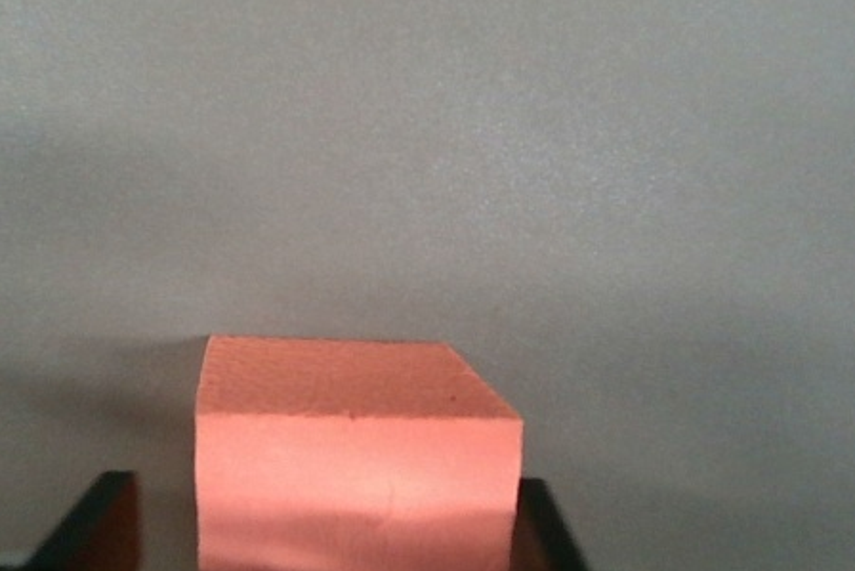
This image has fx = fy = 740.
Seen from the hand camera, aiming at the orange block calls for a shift up.
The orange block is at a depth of 5 in.
